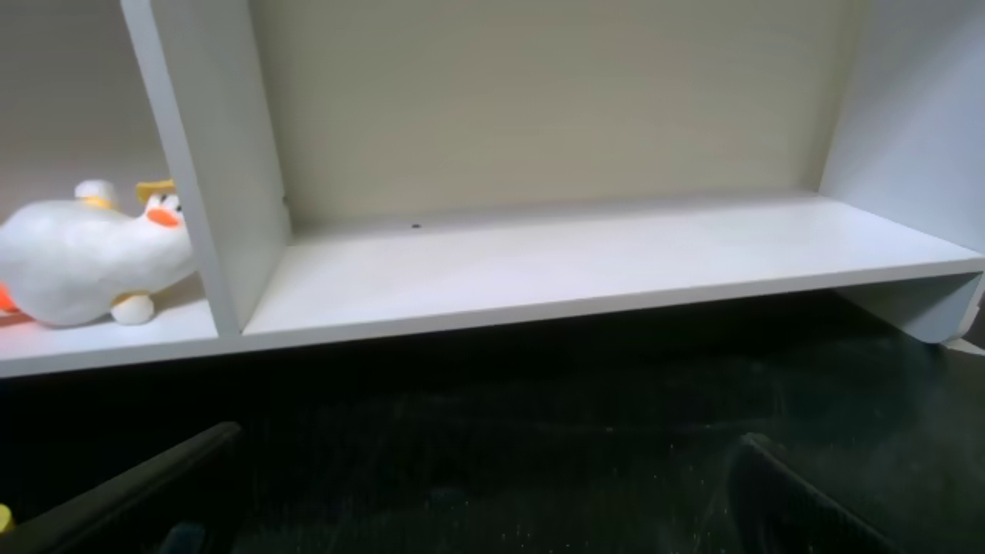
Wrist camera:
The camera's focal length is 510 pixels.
**if the hand moves 4 inches straight ahead, does it still fall short of the white plush duck near column 90, row 259
Write 1 for yes and 0 for no.**
1

**quick check: the white plush duck near column 90, row 259 left or right of the tool tip**
left

